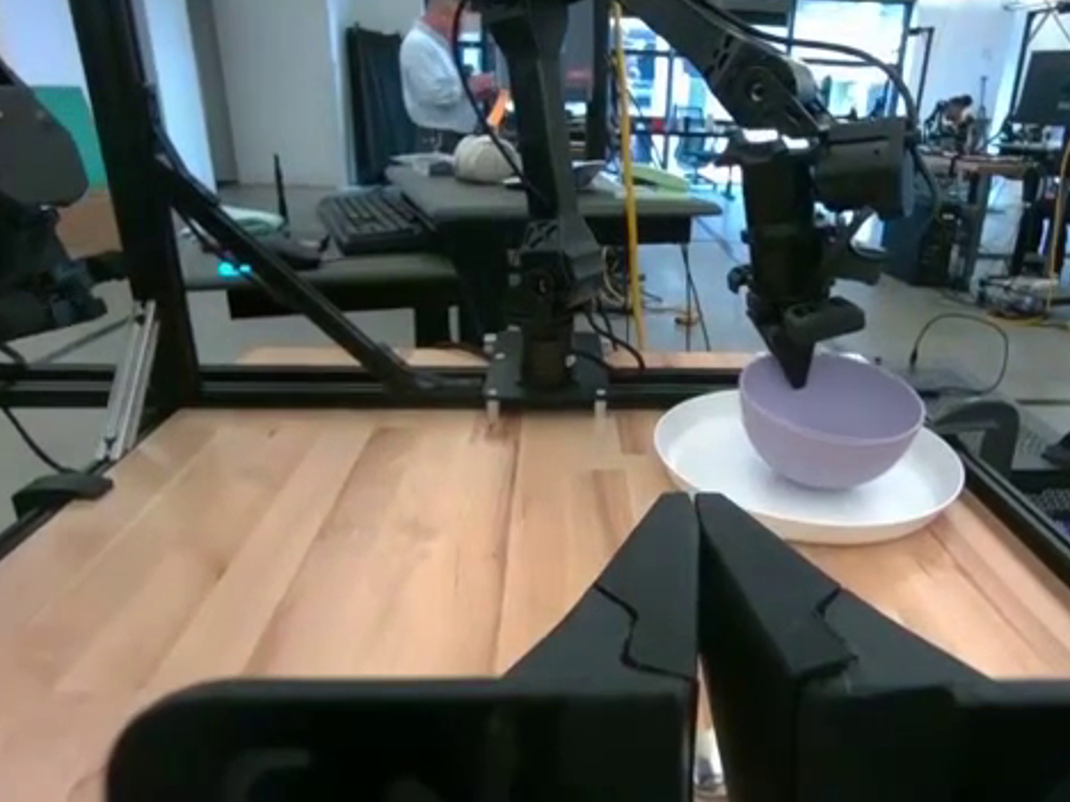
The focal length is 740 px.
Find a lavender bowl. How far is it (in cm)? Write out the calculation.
Position in the image: (803, 439)
Edge pixels: (744, 421), (922, 421)
Span in the image = 922 − 744 = 178 px
Real span ≈ 14.0 cm
Depth = focal length × real span / span in the image = 740 × 14.0 / 178 = 58.2 cm
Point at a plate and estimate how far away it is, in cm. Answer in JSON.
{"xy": [869, 515], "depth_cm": 56.3}
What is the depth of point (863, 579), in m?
0.51
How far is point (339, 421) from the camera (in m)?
0.71
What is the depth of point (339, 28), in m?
5.43
